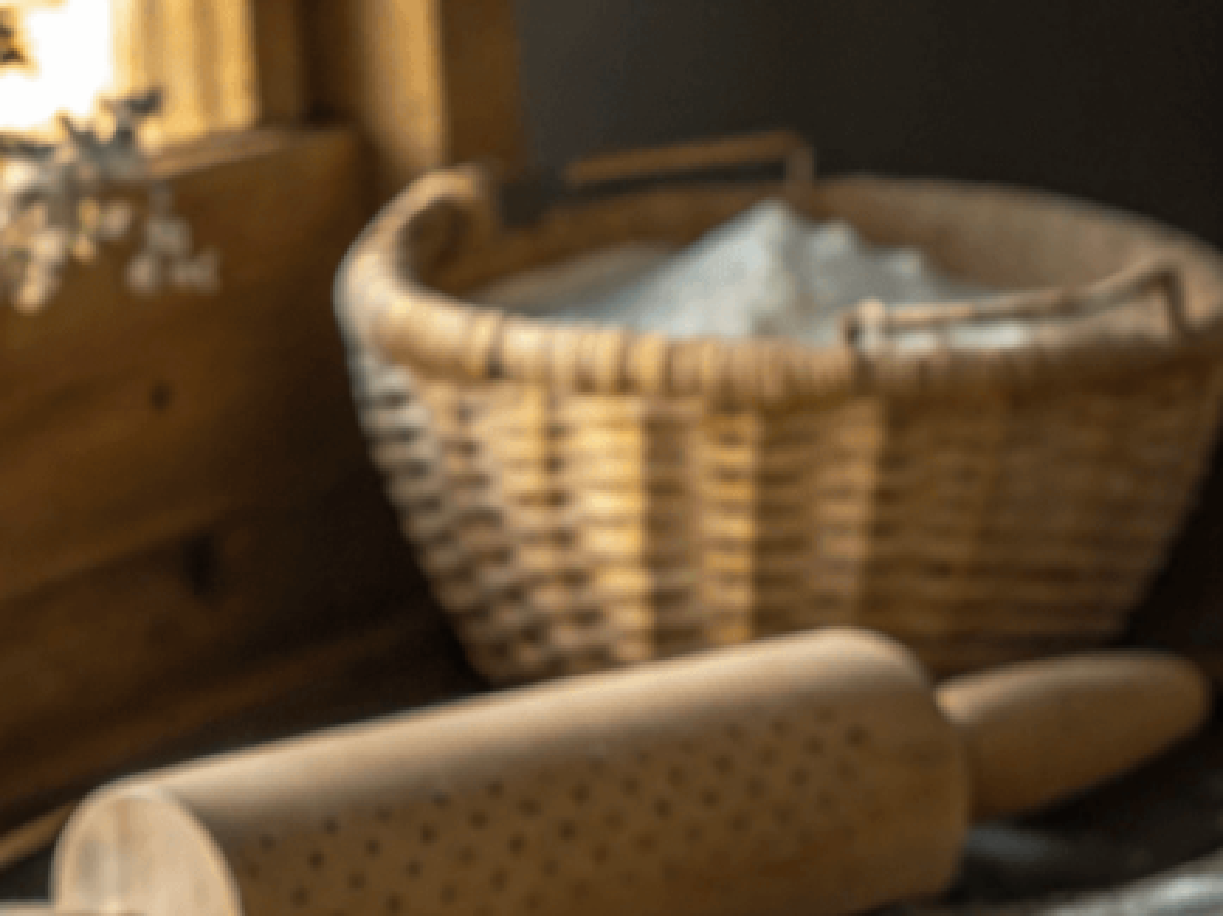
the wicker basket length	0.235 m
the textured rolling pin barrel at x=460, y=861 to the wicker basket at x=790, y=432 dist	0.193 m
